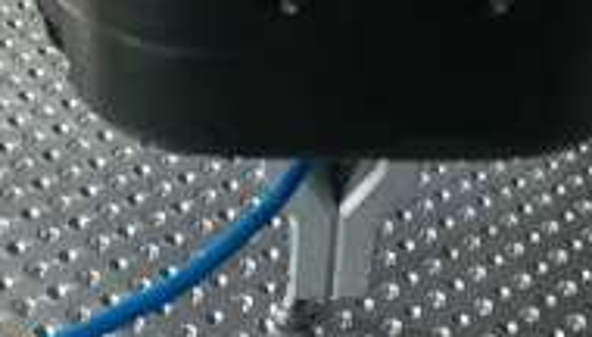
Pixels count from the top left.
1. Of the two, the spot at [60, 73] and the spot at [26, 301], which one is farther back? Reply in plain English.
The spot at [60, 73] is more distant.
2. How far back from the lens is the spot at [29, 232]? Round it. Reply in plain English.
37 cm.
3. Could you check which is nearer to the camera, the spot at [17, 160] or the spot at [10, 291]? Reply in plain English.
I'd say the spot at [10, 291].
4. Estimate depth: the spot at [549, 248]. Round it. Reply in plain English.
It's about 43 cm away.
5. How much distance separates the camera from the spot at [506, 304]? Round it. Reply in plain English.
Around 40 cm.
